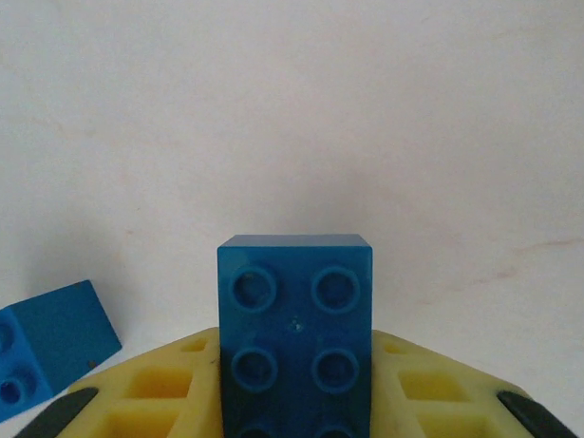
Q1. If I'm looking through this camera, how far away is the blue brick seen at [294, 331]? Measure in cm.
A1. 7.5 cm.

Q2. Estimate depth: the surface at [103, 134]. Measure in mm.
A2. 147 mm.

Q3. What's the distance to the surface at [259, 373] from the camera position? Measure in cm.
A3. 7.6 cm.

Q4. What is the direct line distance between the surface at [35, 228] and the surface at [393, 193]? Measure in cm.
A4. 14.4 cm.

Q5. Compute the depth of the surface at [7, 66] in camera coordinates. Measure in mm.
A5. 150 mm.

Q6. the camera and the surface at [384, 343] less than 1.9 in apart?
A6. No.

